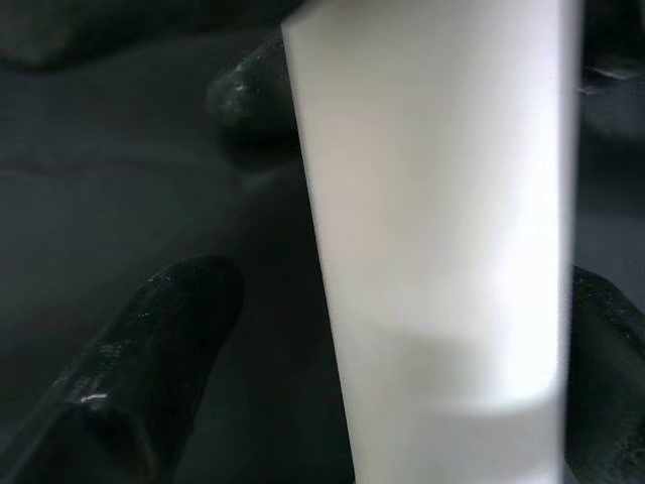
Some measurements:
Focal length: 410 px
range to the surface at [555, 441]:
71 mm
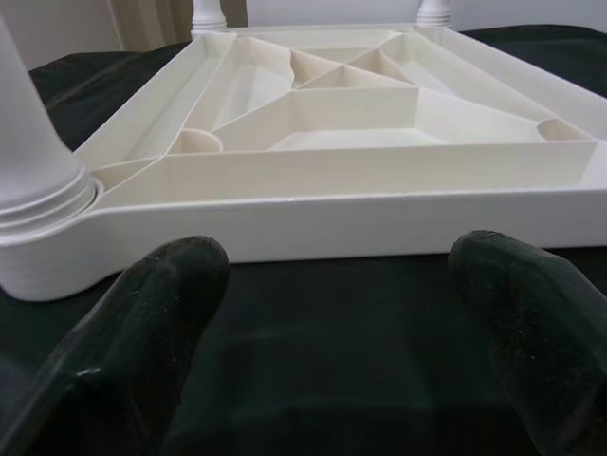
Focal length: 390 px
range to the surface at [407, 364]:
131 mm
